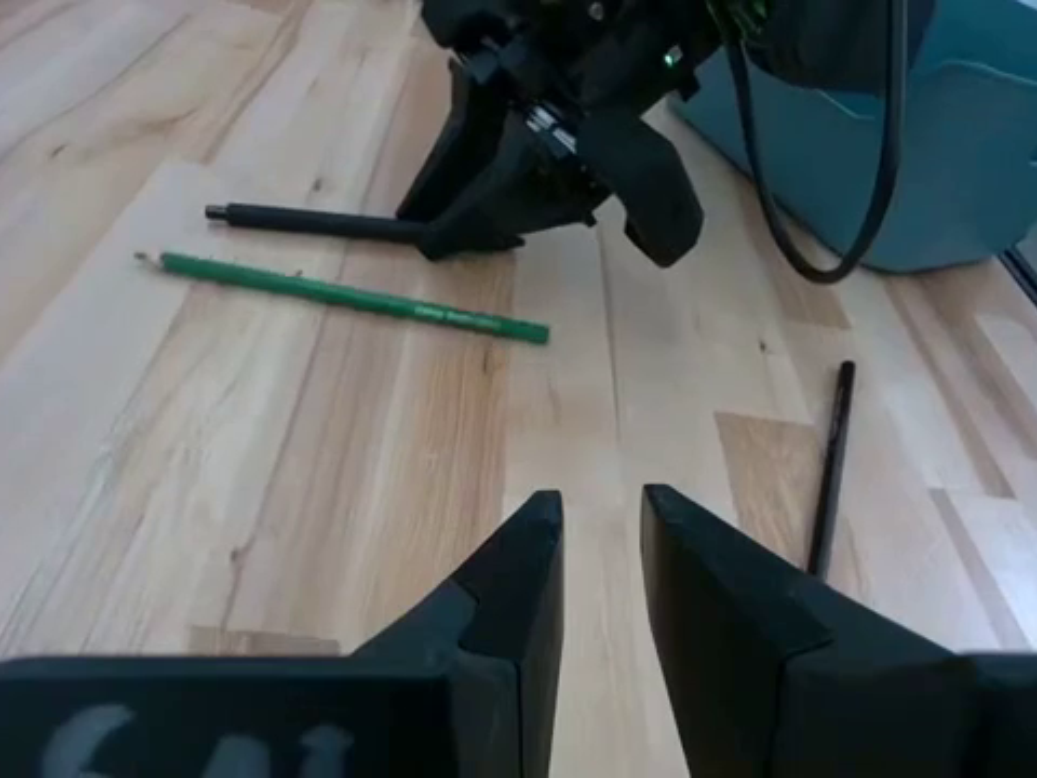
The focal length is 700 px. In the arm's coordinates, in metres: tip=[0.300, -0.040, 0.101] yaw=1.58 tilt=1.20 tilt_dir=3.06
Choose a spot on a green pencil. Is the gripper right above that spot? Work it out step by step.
Green pencil: at (189, 266)
Where the gripper would land: (481, 776)
Gap right in the image ≈ -0.134 m
Gap up in the image ≈ 0.180 m
Image right, in the arm's axes = (cos(yaw), sin(yaw)) = (cos(1.58), sin(1.58)) = (-0.009, 1.000)
Image up, in the arm's axes = (-sin(yaw), cos(yaw)) = (-1.000, -0.009)
Move = gap right · image right + gap up · image up = -0.134 · (-0.009, 1.000) + 0.180 · (-1.000, -0.009) = (-0.179, -0.136) m
New position = tip + move = (0.300, -0.040) + (-0.179, -0.136) = (0.121, -0.176) m
Distance to move = √((-0.179)² + (-0.136)²) = 0.225 m
Lined up (within 0.02 m)? 0.225 ≥ 0.02, so no
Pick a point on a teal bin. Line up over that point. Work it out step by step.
Teal bin: at (1029, 96)
Where the gripper would land: (481, 776)
Gap right in the image ≈ 0.216 m
Gap up in the image ≈ 0.255 m
Image right, in the arm's axes = (cos(yaw), sin(yaw)) = (cos(1.58), sin(1.58)) = (-0.009, 1.000)
Image up, in the arm's axes = (-sin(yaw), cos(yaw)) = (-1.000, -0.009)
Move = gap right · image right + gap up · image up = 0.216 · (-0.009, 1.000) + 0.255 · (-1.000, -0.009) = (-0.257, 0.214) m
New position = tip + move = (0.300, -0.040) + (-0.257, 0.214) = (0.043, 0.174) m
Distance to move = √((-0.257)² + 0.214²) = 0.334 m
Lined up to begin with (within 0.02 m)? 0.334 ≥ 0.02, so no
